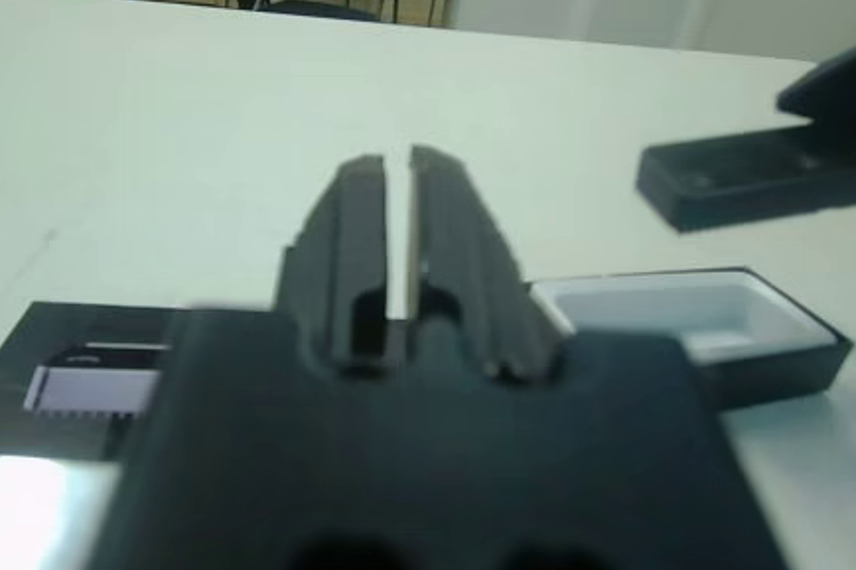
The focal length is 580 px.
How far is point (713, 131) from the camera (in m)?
0.47
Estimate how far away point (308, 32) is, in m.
0.57
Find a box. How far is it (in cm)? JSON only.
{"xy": [758, 348], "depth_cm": 18.2}
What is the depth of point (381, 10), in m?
2.27
